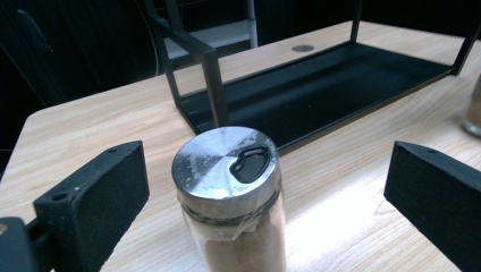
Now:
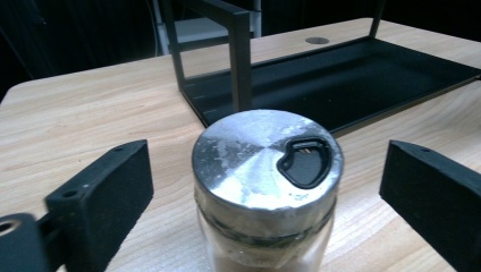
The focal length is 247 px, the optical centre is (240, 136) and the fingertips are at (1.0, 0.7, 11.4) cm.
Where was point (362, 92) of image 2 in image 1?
[339, 95]
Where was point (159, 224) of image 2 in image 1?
[161, 225]
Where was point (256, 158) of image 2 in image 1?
[216, 164]
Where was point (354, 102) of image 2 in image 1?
[332, 106]
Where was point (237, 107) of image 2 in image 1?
[217, 122]
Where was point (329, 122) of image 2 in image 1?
[308, 126]
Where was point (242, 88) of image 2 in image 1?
[218, 107]
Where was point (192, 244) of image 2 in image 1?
[189, 238]
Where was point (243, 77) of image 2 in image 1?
[218, 99]
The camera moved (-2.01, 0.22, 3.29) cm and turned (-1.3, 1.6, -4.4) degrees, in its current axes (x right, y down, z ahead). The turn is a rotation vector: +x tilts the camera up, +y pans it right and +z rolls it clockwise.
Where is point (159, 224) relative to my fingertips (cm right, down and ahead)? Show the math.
In image 1: (161, 225)
Lens distortion: small
Corrected for the turn = (161, 225) rotated by (1.3, -1.6, 4.4) degrees = (148, 213)
Disparity in x = 148 - 159 = -11 px
Pixels from centre = 148 - 240 = -92 px
Depth = (focal length * move right - pixels from centre * move ahead) / disparity = (247 * (-2.01) - (-92) * 3.29) / (-11) = (-496.47 - (-302.68)) / (-11) = -193.79 / (-11) = 17.6 cm
Right of the camera = (x - centre x) * depth / focal length = (159 - 240) * 17.6 / 247 = -5.8 cm
Down from the camera = (y - centre y) * depth / focal length = (224 - 136) * 17.6 / 247 = 6.3 cm
From the fingertips = (right, down, depth) - fingertips = (-5.8, 6.3, 17.6) - (1.0, 0.7, 11.4) = (-6.8, 5.6, 6.2) cm
Between the fingers? no
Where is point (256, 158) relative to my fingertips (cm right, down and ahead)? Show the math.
In image 1: (216, 164)
Lens distortion: small
Corrected for the turn = (216, 164) rotated by (1.3, -1.6, 4.4) degrees = (207, 156)
Disparity in x = 207 - 256 = -49 px
Pixels from centre = 207 - 240 = -33 px
Depth = (focal length * move right - pixels from centre * move ahead) / disparity = (247 * (-2.01) - (-33) * 3.29) / (-49) = (-496.47 - (-108.57)) / (-49) = -387.9 / (-49) = 7.9 cm
Right of the camera = (x - centre x) * depth / focal length = (256 - 240) * 7.9 / 247 = 0.5 cm
Down from the camera = (y - centre y) * depth / focal length = (158 - 136) * 7.9 / 247 = 0.7 cm
From the fingertips = (right, down, depth) - fingertips = (0.5, 0.7, 7.9) - (1.0, 0.7, 11.4) = (-0.5, 0.0, -3.5) cm
Between the fingers? maybe
